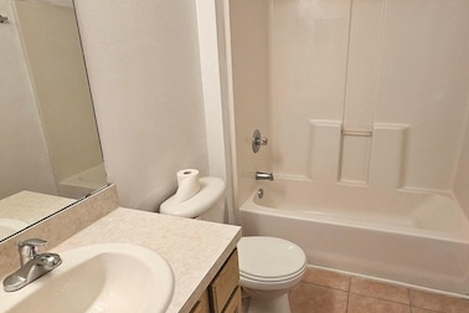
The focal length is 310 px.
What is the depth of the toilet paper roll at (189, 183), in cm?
144.1
